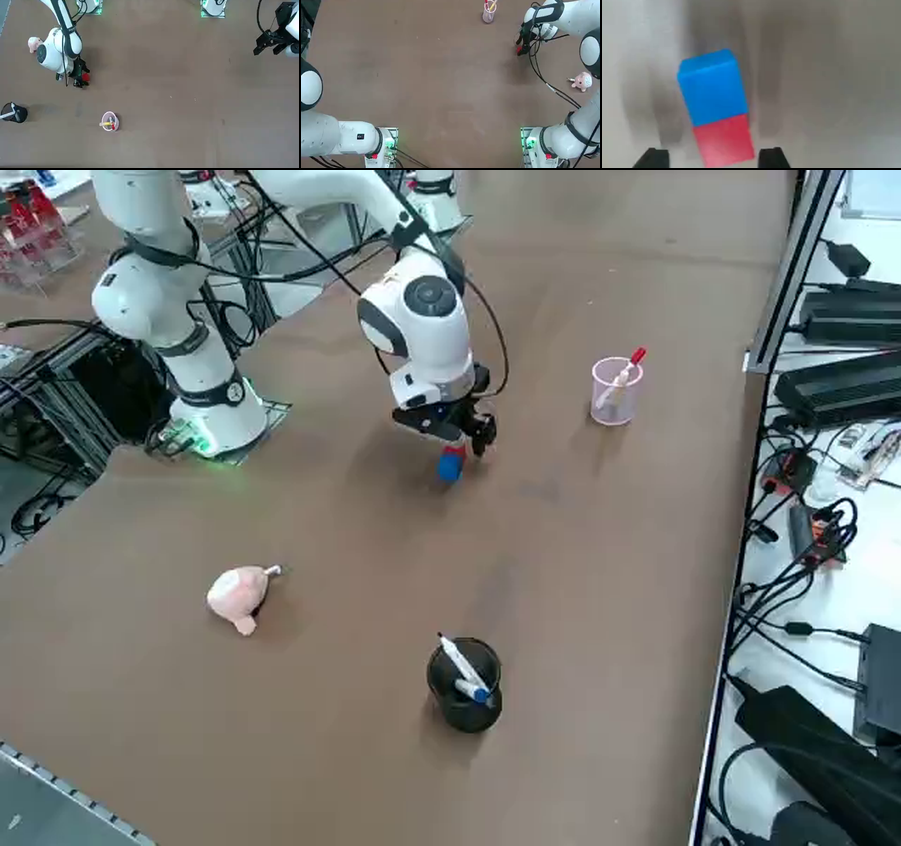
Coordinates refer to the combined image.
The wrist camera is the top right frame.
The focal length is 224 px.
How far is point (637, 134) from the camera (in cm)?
17.7
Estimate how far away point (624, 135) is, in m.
0.18
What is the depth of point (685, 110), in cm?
17.3
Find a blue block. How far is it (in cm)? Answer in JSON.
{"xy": [710, 87], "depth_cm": 13.0}
